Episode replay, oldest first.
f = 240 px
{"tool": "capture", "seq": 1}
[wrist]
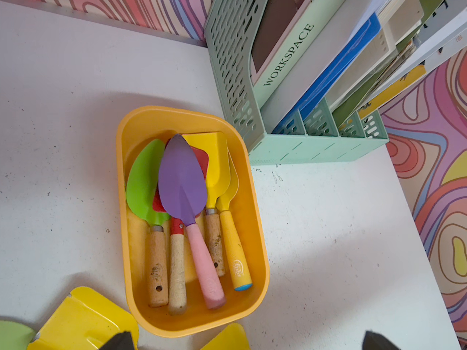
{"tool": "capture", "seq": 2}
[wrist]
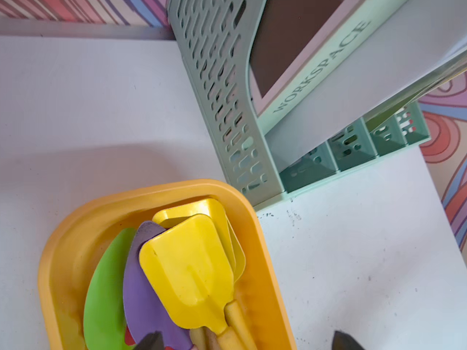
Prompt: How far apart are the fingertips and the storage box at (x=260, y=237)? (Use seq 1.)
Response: It measures 0.223 m.

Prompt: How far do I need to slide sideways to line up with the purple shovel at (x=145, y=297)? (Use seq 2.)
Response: Around 0.080 m to the left.

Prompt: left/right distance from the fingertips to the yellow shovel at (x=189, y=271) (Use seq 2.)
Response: 0.052 m to the left, approximately.

